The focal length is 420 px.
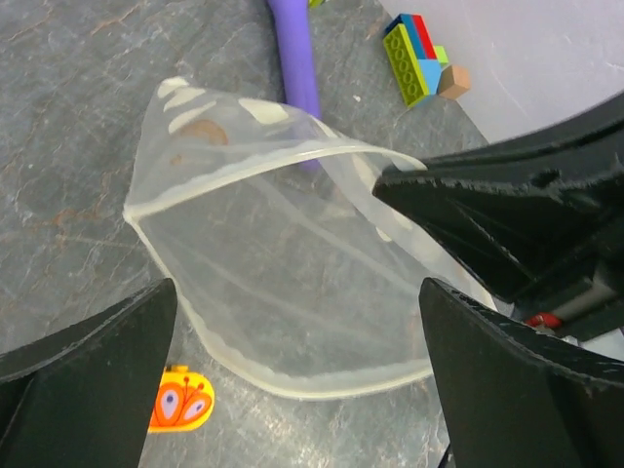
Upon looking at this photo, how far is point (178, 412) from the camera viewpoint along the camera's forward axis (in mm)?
290

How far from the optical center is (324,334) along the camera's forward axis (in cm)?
39.2

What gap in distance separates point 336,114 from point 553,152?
34.2 cm

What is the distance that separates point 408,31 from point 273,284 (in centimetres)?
35.7

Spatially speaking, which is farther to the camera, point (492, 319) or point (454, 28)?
point (454, 28)

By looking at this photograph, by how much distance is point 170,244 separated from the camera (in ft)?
1.132

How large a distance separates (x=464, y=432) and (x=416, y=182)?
104mm

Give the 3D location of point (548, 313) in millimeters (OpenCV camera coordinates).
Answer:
(90, 30, 162)

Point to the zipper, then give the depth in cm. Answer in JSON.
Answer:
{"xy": [313, 389], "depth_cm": 37.0}

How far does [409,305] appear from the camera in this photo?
437 mm

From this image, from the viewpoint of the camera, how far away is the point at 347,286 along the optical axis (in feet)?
1.364

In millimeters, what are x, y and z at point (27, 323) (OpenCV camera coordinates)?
(-198, 62, 287)

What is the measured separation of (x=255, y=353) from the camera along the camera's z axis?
359 millimetres

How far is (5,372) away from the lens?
0.228 ft

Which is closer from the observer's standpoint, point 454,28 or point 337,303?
point 337,303

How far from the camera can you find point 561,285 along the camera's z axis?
0.153 meters

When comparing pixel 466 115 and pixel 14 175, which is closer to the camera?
pixel 14 175

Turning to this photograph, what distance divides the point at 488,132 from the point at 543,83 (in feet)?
0.323
